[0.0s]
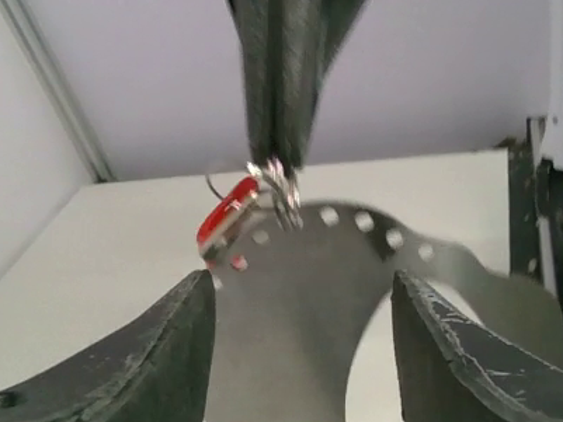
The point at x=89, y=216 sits 38.0in from the camera.
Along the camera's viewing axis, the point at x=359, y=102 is 35.4in out.
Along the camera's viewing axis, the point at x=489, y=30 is 30.7in out.
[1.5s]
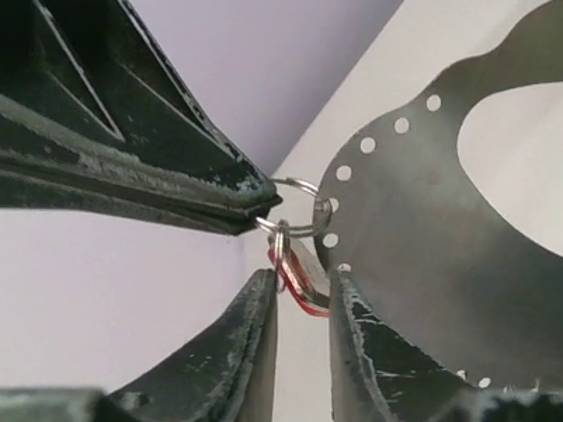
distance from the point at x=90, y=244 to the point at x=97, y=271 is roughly 1.9in
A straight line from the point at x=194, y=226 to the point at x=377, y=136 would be 2.0in long.
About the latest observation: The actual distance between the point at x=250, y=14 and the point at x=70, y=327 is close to 20.5in.
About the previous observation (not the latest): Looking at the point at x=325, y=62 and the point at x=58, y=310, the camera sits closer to the point at x=325, y=62.
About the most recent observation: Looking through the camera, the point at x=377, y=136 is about 5.9in away.
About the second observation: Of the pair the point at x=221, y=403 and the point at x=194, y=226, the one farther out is the point at x=194, y=226.
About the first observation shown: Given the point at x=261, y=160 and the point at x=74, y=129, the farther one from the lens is the point at x=74, y=129.
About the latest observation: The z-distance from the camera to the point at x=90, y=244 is 38.1in.
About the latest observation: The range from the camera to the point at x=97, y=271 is 37.2in.
